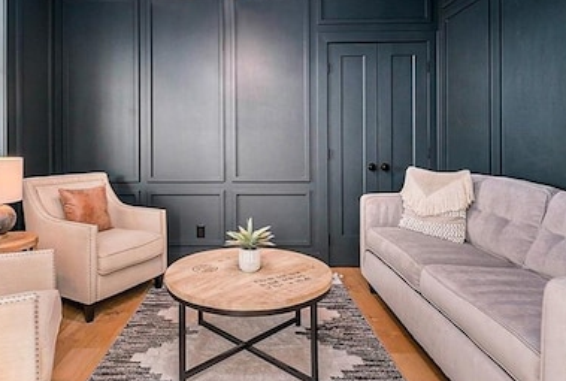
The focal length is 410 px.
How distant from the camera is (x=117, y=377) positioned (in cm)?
201

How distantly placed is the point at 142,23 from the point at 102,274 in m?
2.35

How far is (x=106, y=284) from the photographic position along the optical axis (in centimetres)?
264

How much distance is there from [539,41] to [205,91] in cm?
252

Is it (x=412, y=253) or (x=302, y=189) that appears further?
(x=302, y=189)

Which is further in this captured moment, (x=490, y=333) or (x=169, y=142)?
(x=169, y=142)

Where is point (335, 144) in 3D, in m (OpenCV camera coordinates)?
(0.46, -0.45, 3.98)

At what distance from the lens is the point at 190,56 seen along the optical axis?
3703 millimetres

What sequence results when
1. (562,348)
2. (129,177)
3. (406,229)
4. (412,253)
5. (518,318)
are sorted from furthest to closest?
(129,177) > (406,229) > (412,253) > (518,318) > (562,348)

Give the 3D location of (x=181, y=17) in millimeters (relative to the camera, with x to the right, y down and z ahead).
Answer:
(-965, -1641, 3644)

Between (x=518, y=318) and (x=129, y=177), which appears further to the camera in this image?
(x=129, y=177)

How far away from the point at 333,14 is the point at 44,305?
3.42 metres

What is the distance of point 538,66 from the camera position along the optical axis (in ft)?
9.19

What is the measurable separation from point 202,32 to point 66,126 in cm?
158

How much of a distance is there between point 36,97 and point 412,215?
3.17 meters

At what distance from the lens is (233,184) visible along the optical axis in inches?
153

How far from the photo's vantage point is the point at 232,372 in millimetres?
2119

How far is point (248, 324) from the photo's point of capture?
8.59 feet

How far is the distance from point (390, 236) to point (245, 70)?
76.9 inches

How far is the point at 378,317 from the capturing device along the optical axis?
2926mm

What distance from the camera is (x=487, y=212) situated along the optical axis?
9.49 feet

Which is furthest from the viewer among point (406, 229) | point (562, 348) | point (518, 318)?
point (406, 229)

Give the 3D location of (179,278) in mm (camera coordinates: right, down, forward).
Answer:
(-527, 432, 2065)
